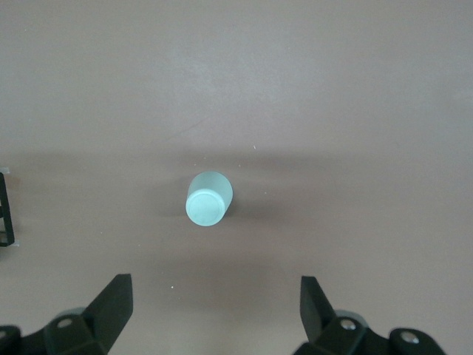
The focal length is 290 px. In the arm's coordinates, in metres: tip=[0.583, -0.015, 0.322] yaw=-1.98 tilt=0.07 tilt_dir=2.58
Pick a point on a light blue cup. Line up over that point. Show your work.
Light blue cup: pixel (211, 191)
Spot straight below the gripper: (232, 177)
Gap right in the picture: about -0.028 m
Gap up in the picture: about -0.004 m
Picture right, in the arm's axes = (cos(yaw), sin(yaw)) = (cos(-1.98), sin(-1.98)) = (-0.398, -0.917)
Picture up, in the arm's axes = (-sin(yaw), cos(yaw)) = (0.917, -0.398)
Move = gap right * picture right + gap up * picture up = -0.028 * (-0.398, -0.917) + (-0.004) * (0.917, -0.398) = (0.007, 0.027) m
Goal = tip + move = (0.583, -0.015) + (0.007, 0.027) = (0.590, 0.012) m
Length of the move = sqrt(0.007^2 + 0.027^2) = 0.028 m
Lined up before moving (within 0.02 m)? 0.028 >= 0.02, so no
